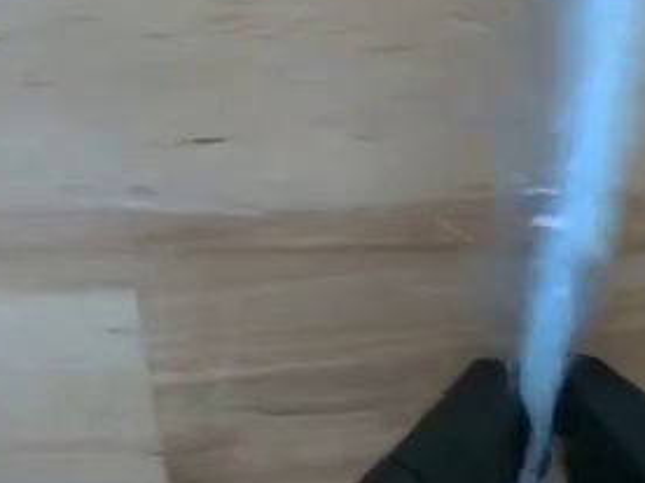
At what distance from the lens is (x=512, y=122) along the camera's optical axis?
3.31 inches

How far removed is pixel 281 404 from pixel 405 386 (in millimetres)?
16

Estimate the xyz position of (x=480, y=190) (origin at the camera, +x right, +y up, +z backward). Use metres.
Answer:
(0.018, 0.006, -0.086)

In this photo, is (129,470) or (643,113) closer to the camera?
(643,113)

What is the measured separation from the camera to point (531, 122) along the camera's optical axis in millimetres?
84

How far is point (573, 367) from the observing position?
91mm

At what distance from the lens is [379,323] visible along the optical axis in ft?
0.300

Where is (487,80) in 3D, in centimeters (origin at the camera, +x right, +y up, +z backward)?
(1.9, 1.8, -8.4)

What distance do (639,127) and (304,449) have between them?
5.6cm

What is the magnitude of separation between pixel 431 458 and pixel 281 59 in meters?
0.047

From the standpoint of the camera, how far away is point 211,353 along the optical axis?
0.096m

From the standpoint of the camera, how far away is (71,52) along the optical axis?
93 mm

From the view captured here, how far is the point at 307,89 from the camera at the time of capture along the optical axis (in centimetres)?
8.8

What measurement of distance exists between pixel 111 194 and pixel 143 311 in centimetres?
1.4

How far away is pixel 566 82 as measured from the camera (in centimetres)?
8.2
